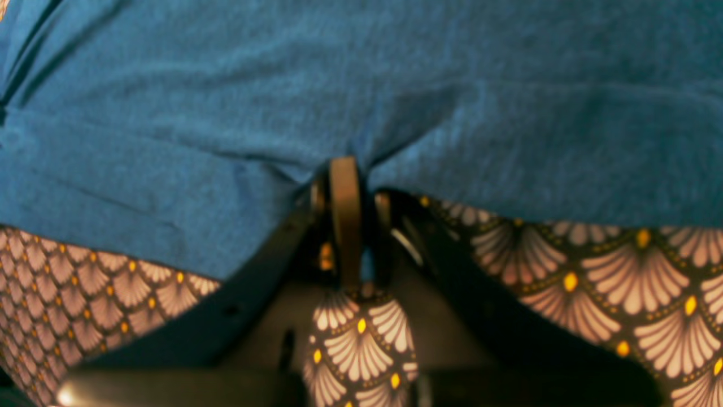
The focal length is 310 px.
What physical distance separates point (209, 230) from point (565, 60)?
170mm

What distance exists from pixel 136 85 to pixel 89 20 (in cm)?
7.0

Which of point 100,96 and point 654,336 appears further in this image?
point 100,96

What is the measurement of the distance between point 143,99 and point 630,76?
24.0 centimetres

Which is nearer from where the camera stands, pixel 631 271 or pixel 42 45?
pixel 631 271

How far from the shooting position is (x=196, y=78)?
0.575 feet

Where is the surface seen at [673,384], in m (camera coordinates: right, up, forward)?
(0.109, -0.063, 0.105)

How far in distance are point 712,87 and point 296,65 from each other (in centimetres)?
15.9

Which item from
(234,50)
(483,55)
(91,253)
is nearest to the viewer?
(483,55)

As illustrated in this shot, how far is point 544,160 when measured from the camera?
0.348 feet

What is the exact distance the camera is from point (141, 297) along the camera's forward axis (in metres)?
0.193

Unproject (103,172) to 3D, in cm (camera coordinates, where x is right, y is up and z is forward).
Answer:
(-15.9, 2.0, 18.9)

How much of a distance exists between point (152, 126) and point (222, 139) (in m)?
0.054

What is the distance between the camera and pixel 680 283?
0.106m

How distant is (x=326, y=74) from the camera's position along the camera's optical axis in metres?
0.150

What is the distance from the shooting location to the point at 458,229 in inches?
4.98

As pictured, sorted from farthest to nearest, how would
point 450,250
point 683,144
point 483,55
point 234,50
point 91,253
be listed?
point 91,253 > point 234,50 > point 483,55 > point 683,144 > point 450,250

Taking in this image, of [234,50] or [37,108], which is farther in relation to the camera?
[37,108]

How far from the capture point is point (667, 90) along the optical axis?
98mm

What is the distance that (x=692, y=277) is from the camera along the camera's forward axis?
0.344 ft

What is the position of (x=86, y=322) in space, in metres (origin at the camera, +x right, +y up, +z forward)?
(-0.188, -0.081, 0.208)

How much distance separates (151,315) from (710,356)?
0.866 feet

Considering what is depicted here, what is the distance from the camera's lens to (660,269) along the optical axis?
0.107 metres
